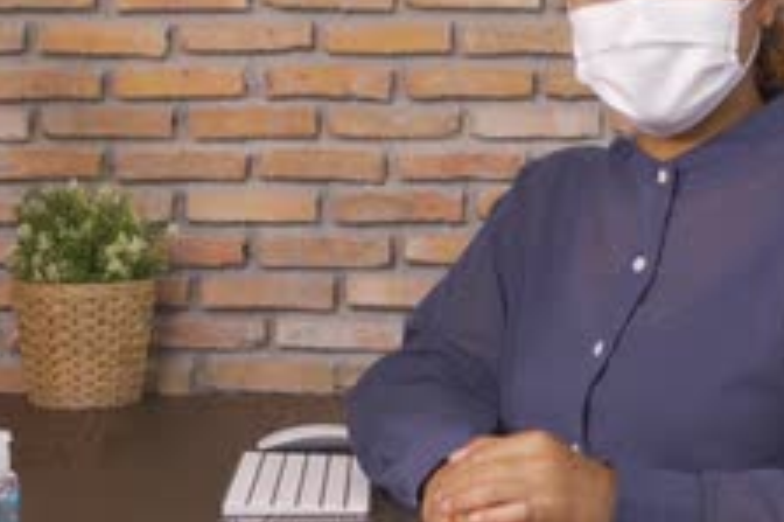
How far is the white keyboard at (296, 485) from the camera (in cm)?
204.1
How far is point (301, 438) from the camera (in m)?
2.291
